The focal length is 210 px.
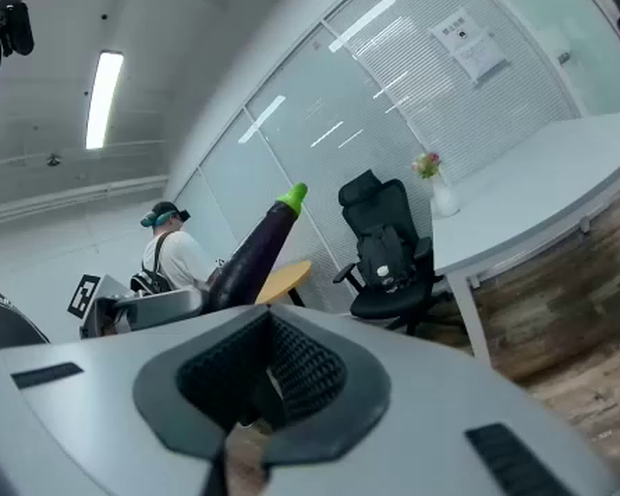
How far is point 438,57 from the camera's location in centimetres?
98.1

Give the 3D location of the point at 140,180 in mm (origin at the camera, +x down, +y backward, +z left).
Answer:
(-941, -2440, 2570)

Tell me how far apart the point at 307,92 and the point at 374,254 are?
4.631ft

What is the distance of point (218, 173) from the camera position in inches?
90.19

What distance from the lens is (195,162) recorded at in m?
2.40

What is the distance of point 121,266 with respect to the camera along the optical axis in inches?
94.31

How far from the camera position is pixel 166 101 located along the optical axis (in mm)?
2211

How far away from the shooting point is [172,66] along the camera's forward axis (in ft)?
5.73

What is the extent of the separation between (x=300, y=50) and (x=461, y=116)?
1400mm

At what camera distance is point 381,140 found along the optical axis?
4.633ft

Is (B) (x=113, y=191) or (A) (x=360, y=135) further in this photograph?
(B) (x=113, y=191)

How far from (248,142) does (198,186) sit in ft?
3.72

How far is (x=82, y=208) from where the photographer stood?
2.13m

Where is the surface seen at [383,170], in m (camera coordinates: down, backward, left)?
(-0.566, -1.503, -0.574)

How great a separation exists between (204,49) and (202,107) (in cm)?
78.5

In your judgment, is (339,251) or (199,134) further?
(199,134)

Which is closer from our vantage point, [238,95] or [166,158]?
[238,95]

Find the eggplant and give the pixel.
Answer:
[248, 250]
